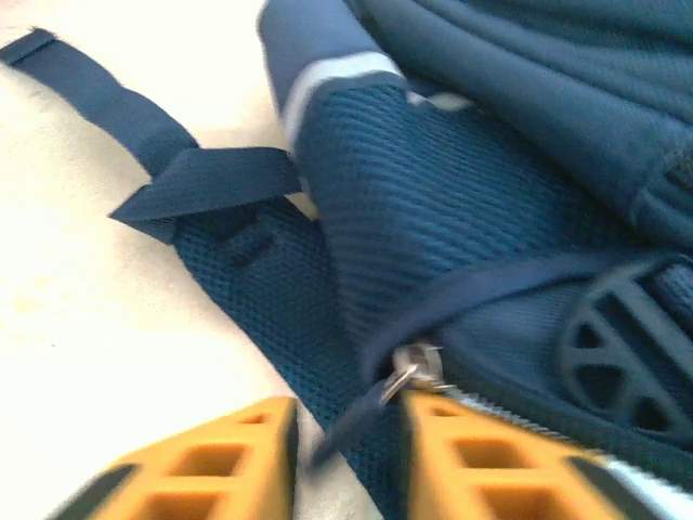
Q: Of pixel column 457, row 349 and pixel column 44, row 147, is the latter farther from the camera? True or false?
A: true
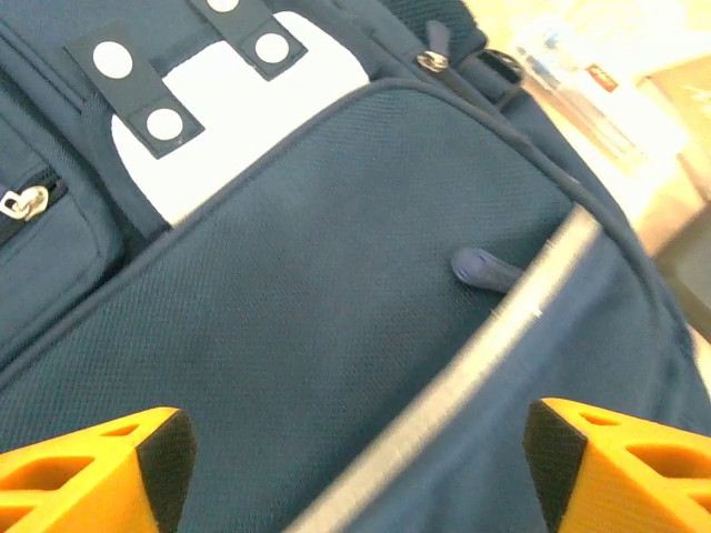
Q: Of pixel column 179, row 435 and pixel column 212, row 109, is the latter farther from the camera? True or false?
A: true
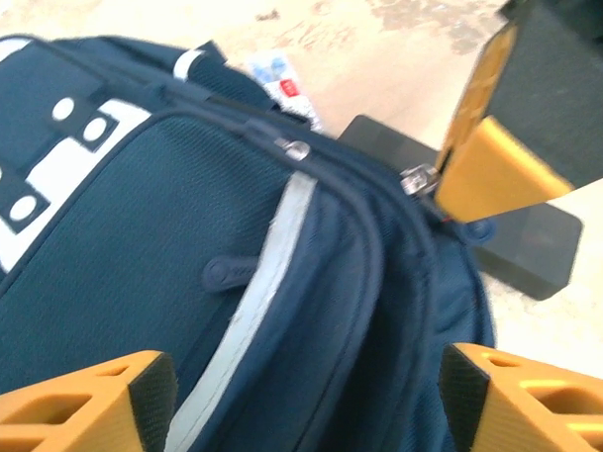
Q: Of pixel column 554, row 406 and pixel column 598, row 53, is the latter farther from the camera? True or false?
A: true
